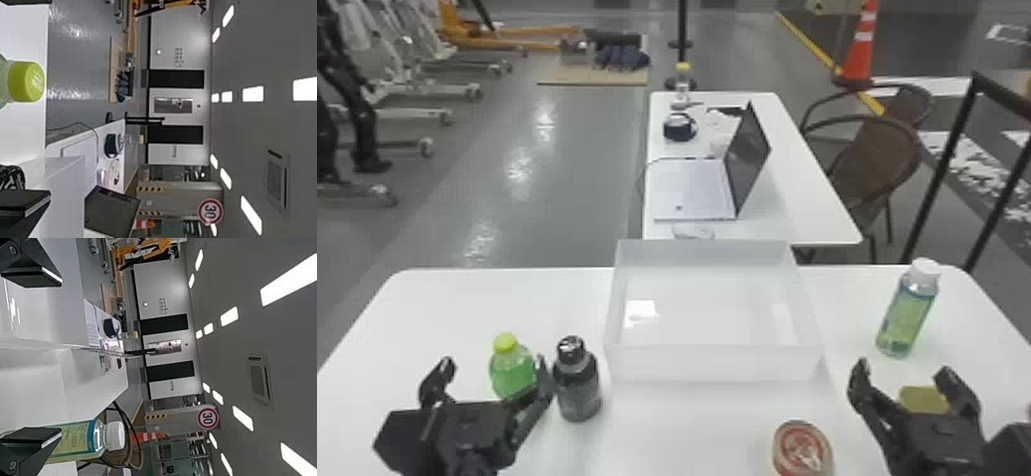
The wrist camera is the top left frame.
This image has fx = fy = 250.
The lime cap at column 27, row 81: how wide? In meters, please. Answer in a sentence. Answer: The width of the lime cap at column 27, row 81 is 0.025 meters.
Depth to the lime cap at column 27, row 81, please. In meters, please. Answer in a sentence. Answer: The distance from the camera to the lime cap at column 27, row 81 comes out to 0.173 meters.
